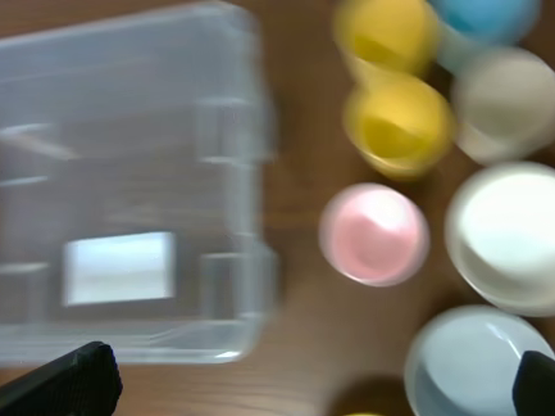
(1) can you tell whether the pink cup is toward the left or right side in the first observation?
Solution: Right.
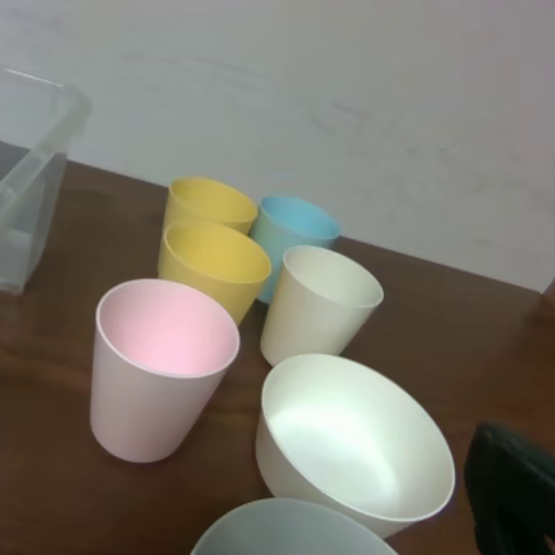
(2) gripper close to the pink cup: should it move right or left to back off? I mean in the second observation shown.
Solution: Right.
